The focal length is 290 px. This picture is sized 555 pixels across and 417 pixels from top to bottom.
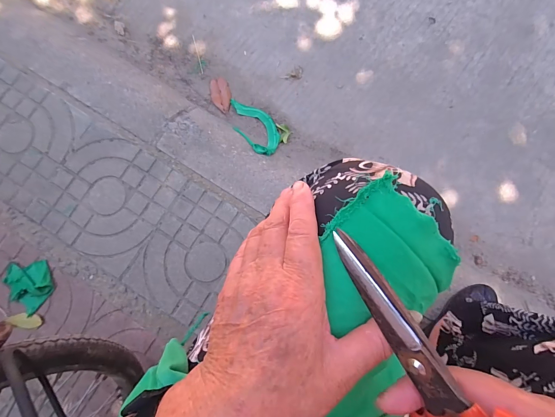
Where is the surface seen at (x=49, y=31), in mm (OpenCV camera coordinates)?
(-631, -490, 799)

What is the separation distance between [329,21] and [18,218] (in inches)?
38.29

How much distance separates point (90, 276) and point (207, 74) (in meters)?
0.613

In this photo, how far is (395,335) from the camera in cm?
16.7

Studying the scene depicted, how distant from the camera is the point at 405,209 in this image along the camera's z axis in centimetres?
18.0

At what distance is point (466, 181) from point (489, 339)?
48.3 centimetres

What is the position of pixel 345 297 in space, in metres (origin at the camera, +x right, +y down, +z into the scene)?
(0.043, 0.056, 0.182)

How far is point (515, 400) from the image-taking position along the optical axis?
14.9 cm

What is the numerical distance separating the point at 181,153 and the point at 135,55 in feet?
1.204

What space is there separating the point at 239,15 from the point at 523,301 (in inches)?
43.58

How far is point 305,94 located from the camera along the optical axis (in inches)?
32.27

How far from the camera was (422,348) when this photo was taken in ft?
0.516

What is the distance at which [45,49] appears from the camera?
2.490 feet

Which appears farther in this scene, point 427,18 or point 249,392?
point 427,18

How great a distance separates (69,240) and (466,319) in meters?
0.843

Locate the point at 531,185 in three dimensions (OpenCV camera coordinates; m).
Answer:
(0.687, -0.061, 0.781)

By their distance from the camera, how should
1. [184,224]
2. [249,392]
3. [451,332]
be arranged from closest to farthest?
[249,392]
[451,332]
[184,224]

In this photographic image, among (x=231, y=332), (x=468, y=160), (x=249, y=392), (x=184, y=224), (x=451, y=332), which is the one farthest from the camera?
(x=468, y=160)

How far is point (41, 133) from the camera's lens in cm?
72.1

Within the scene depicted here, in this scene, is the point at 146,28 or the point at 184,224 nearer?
the point at 184,224

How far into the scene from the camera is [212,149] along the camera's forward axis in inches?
28.41

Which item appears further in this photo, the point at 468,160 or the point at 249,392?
the point at 468,160

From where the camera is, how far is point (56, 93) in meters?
0.744
